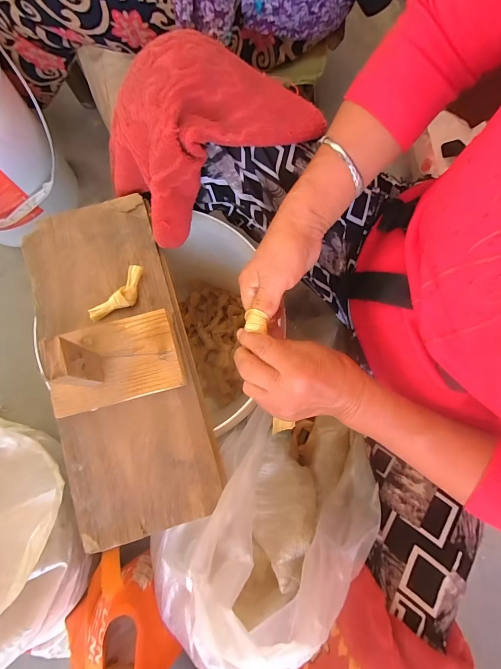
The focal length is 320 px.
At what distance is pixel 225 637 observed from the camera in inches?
9.80

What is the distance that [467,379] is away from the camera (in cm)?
25.9

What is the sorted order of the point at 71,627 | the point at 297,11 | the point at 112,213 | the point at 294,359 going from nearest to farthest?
the point at 294,359, the point at 112,213, the point at 297,11, the point at 71,627

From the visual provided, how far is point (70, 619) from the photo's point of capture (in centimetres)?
53.9

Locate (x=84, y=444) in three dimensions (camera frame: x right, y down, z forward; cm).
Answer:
(-18.6, 12.4, 36.5)

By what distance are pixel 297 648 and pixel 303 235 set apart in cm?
32.5

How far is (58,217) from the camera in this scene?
40.1 centimetres

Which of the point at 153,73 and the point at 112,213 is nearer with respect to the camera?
the point at 153,73

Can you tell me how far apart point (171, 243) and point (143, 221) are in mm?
51

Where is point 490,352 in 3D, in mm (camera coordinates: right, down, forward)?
(172, 13, 233)

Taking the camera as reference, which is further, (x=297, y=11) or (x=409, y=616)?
(x=297, y=11)

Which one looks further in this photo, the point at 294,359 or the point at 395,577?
the point at 395,577

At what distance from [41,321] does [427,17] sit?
0.466 metres

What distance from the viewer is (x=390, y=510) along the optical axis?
0.362 m

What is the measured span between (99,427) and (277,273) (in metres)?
0.263

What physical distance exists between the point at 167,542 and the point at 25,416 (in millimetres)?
471

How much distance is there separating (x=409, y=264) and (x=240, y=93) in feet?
0.763

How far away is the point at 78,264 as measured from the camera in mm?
395

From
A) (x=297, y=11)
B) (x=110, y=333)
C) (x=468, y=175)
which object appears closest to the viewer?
(x=468, y=175)

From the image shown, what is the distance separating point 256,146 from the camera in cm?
33.8

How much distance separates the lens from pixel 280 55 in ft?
1.652

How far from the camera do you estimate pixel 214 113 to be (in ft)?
1.027

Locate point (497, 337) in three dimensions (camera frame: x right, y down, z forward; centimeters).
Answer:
(17.2, 0.2, 22.6)
